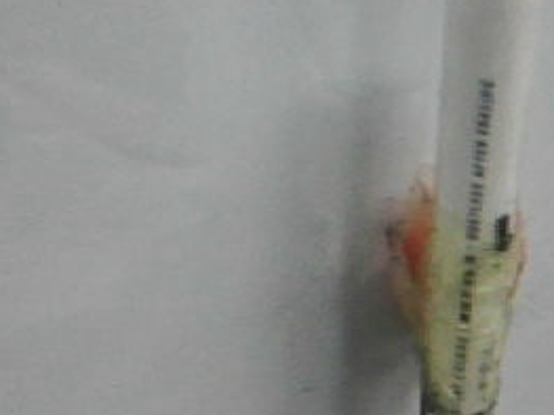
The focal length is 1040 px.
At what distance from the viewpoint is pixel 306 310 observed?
0.198 metres

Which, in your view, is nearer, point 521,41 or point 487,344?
point 521,41

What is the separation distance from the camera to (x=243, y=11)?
0.170m

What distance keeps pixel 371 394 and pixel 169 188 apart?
66 mm

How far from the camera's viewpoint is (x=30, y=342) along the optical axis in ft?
0.597

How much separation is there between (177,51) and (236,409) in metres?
0.072

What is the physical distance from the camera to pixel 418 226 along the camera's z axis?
191 mm

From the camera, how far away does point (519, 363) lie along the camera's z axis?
0.739 ft

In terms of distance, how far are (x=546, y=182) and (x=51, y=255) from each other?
0.096 meters

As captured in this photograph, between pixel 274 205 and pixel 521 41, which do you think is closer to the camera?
pixel 521 41

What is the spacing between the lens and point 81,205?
17.5 centimetres

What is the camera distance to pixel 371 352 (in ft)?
0.683

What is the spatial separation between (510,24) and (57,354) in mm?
95

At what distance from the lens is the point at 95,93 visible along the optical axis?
0.551ft

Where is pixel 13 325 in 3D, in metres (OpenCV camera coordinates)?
(-0.043, 0.020, 0.180)

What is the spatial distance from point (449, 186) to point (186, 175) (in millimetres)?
45

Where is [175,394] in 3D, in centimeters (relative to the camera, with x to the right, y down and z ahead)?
(-1.9, 3.5, 19.7)

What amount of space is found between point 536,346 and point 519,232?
34 mm

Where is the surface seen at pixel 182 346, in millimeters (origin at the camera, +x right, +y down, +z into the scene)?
(-17, 25, 192)

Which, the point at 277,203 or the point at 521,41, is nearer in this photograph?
the point at 521,41

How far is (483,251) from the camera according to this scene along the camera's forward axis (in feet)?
0.585
